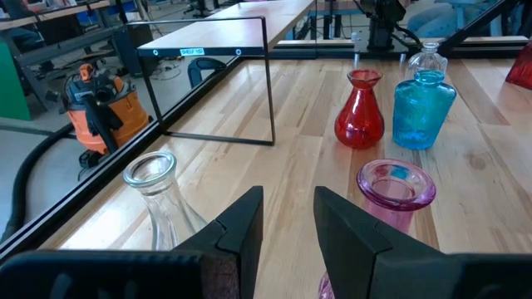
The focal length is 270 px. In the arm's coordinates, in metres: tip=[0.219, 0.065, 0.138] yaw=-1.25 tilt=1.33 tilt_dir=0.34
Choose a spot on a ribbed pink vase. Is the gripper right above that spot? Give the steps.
Ribbed pink vase: at (396, 185)
Where the gripper would land: below the image
Offset right in the image: about 0.051 m
Offset up in the image: about 0.018 m
Image right, in the arm's axes = (cos(yaw), sin(yaw)) = (cos(-1.25), sin(-1.25)) = (0.315, -0.949)
Image up, in the arm's axes = (-sin(yaw), cos(yaw)) = (0.949, 0.315)
Move = offset right * image right + offset up * image up = 0.051 * (0.315, -0.949) + 0.018 * (0.949, 0.315) = (0.033, -0.043) m
Target = tip + move = (0.219, 0.065) + (0.033, -0.043) = (0.252, 0.022) m
Distance to move = sqrt(0.033^2 + (-0.043)^2) = 0.054 m
Lined up (within 0.02 m)? 0.054 >= 0.02, so no
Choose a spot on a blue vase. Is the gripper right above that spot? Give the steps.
Blue vase: at (426, 95)
Where the gripper would land: below the image
Offset right in the image: about 0.180 m
Offset up in the image: about 0.233 m
Image right, in the arm's axes = (cos(yaw), sin(yaw)) = (cos(-1.25), sin(-1.25)) = (0.315, -0.949)
Image up, in the arm's axes = (-sin(yaw), cos(yaw)) = (0.949, 0.315)
Move = offset right * image right + offset up * image up = 0.180 * (0.315, -0.949) + 0.233 * (0.949, 0.315) = (0.278, -0.097) m
Target = tip + move = (0.219, 0.065) + (0.278, -0.097) = (0.497, -0.032) m
Distance to move = sqrt(0.278^2 + (-0.097)^2) = 0.294 m
Lined up (within 0.02 m)? 0.294 >= 0.02, so no
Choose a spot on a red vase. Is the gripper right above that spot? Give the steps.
Red vase: at (359, 124)
Where the gripper would land: below the image
Offset right in the image: about 0.103 m
Offset up in the image: about 0.243 m
Image right, in the arm's axes = (cos(yaw), sin(yaw)) = (cos(-1.25), sin(-1.25)) = (0.315, -0.949)
Image up, in the arm's axes = (-sin(yaw), cos(yaw)) = (0.949, 0.315)
Move = offset right * image right + offset up * image up = 0.103 * (0.315, -0.949) + 0.243 * (0.949, 0.315) = (0.263, -0.021) m
Target = tip + move = (0.219, 0.065) + (0.263, -0.021) = (0.482, 0.044) m
Distance to move = sqrt(0.263^2 + (-0.021)^2) = 0.264 m
Lined up (within 0.02 m)? 0.264 >= 0.02, so no
